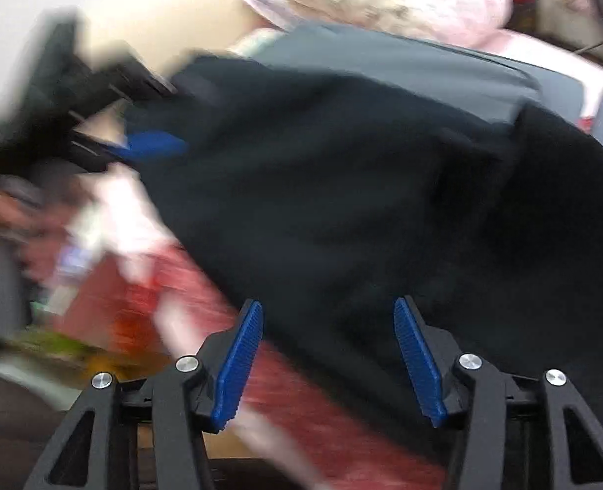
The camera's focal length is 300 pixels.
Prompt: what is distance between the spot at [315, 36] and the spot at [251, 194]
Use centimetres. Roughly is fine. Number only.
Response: 35

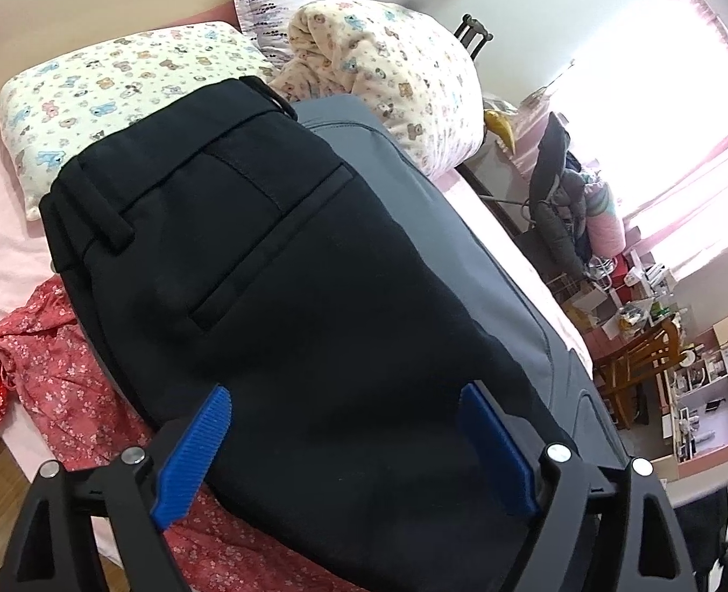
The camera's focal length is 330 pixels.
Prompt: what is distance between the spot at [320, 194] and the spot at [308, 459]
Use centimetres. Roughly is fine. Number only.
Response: 14

